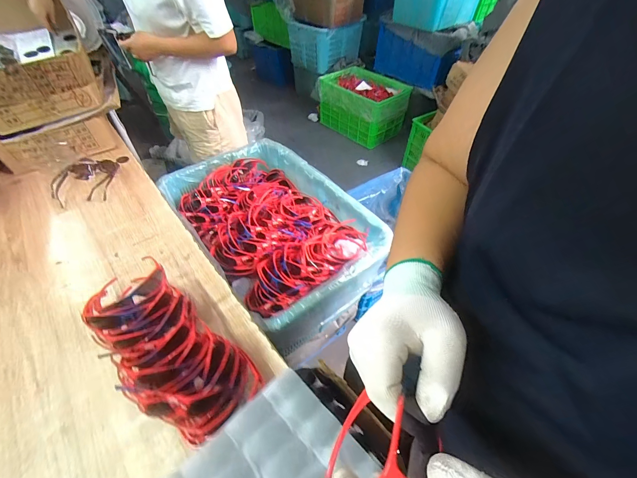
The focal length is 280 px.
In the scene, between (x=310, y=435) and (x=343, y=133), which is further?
(x=343, y=133)

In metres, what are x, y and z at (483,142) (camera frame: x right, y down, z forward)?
(0.153, -0.089, 0.261)

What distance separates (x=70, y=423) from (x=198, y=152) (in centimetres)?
96.3

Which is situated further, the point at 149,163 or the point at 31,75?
the point at 149,163

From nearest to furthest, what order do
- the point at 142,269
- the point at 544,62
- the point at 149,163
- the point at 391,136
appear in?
1. the point at 544,62
2. the point at 142,269
3. the point at 149,163
4. the point at 391,136

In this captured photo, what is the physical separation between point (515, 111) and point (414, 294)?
16.6 centimetres

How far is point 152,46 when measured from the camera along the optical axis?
84.3cm

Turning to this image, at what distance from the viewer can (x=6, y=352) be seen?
51.5 centimetres

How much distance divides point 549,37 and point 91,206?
97.2 cm

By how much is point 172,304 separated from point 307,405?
29.8cm

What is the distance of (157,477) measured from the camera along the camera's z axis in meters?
0.41

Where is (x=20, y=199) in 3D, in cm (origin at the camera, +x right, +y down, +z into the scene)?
(-80.5, -10.8, 76.3)

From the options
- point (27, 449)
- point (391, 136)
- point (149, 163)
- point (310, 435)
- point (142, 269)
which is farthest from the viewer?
point (391, 136)

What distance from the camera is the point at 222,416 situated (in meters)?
0.42

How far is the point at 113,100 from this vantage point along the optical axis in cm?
86.1

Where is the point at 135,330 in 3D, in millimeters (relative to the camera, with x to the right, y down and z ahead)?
(-307, 153, 474)

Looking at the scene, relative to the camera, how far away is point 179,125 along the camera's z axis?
3.578 ft

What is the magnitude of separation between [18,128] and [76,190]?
26.0 centimetres

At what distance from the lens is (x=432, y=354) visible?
20.1 cm

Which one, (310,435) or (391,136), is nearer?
(310,435)

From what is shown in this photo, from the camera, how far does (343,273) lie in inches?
27.43

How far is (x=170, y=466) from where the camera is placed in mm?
414

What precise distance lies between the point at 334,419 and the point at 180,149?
173.1cm
